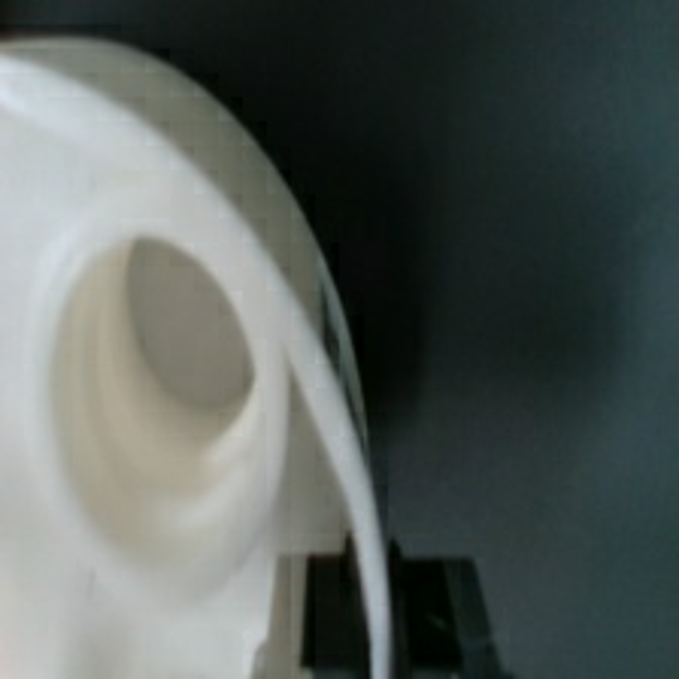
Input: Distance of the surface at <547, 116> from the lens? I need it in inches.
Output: 3.7
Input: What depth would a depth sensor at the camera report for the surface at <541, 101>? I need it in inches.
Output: 3.7
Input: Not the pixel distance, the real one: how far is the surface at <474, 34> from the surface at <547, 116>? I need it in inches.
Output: 0.7
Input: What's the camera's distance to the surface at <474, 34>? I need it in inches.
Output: 3.6
